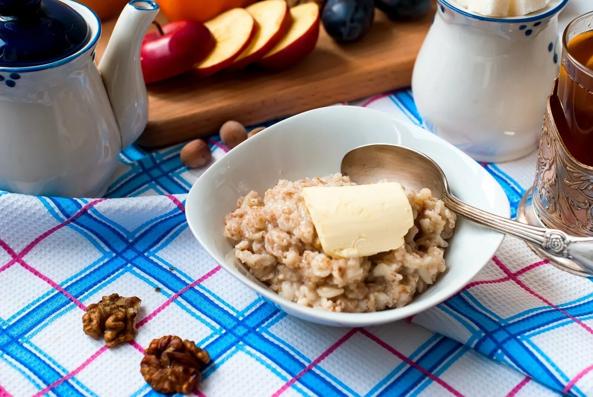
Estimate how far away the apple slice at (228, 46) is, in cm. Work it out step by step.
Endpoints: (247, 11), (194, 69)
Real span ~ 4.8 cm
Span in the image = sqrt((247 - 194)**2 + (69 - 11)**2) = 79 px
Focal length ~ 1300 px
Distance = focal length * real span / span in the image = 1300 * 4.8 / 79 = 79.0 cm
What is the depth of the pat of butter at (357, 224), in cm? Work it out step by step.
Endpoints: (313, 223), (413, 217)
Real span ~ 4.8 cm
Span in the image = sqrt((413 - 313)**2 + (223 - 217)**2) = 100 px
Distance = focal length * real span / span in the image = 1300 * 4.8 / 100 = 62.4 cm
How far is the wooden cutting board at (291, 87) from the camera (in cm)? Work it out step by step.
Endpoints: (149, 110), (423, 40)
Real span ~ 17.1 cm
Span in the image = sqrt((423 - 149)**2 + (110 - 40)**2) = 283 px
Distance = focal length * real span / span in the image = 1300 * 17.1 / 283 = 78.6 cm
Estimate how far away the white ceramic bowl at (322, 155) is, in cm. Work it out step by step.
Endpoints: (185, 216), (509, 216)
Real span ~ 16.6 cm
Span in the image = 509 - 185 = 324 px
Distance = focal length * real span / span in the image = 1300 * 16.6 / 324 = 66.6 cm
